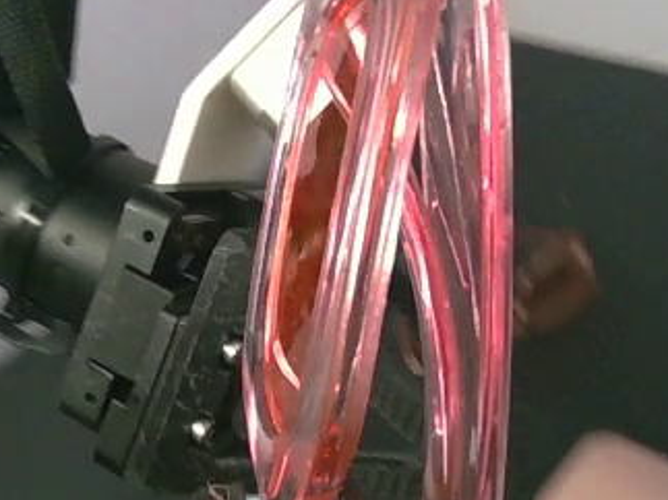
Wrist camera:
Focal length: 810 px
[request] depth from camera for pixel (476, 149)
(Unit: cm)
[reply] 11.8 centimetres
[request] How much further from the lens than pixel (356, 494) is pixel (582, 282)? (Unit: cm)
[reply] 47.2 centimetres
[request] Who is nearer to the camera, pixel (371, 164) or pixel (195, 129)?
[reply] pixel (371, 164)
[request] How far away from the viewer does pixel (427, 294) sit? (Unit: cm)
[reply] 11.9 centimetres
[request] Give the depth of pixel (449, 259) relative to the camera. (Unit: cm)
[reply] 11.9 centimetres
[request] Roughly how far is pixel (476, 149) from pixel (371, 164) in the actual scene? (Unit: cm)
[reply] 3.4 centimetres
